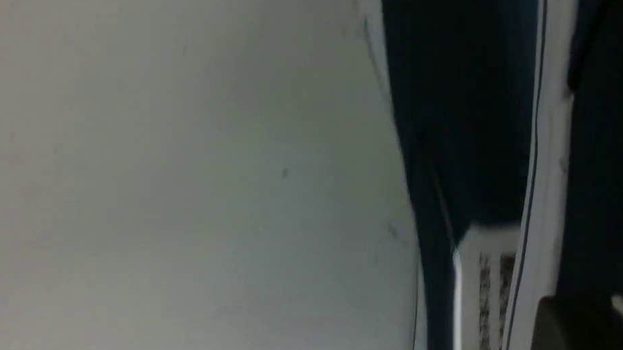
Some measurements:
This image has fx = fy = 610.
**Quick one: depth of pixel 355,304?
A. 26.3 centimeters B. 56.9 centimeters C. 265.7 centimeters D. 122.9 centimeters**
A

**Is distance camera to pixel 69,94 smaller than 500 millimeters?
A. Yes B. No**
A

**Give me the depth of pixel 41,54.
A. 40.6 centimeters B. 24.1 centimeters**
B

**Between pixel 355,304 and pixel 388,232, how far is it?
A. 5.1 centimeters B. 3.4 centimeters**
B

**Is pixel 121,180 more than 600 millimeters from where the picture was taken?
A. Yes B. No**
B

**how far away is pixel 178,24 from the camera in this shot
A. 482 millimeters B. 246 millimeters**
B

